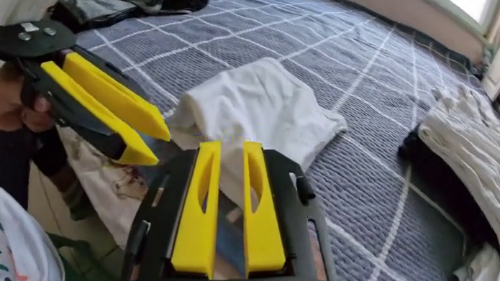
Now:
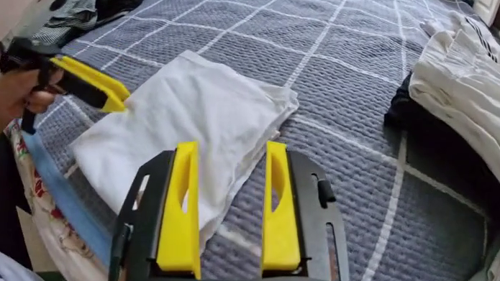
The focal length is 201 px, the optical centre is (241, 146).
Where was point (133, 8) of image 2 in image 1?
[196, 9]
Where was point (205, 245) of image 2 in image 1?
hidden
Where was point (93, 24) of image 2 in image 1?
[157, 11]
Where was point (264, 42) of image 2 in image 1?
[314, 74]
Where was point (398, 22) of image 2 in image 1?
[415, 84]
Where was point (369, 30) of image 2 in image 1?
[391, 86]
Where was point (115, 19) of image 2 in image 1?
[179, 14]
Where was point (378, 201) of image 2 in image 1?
[391, 201]
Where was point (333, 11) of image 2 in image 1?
[365, 64]
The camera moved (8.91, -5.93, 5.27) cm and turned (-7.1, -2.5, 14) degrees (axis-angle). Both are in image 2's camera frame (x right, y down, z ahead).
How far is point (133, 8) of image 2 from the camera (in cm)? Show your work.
In image 1: (196, 9)
Lens distortion: too large to triangulate
Depth ~ 49.1 cm
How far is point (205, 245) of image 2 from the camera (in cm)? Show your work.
In image 1: hidden, so can't triangulate
Depth ~ 15.6 cm
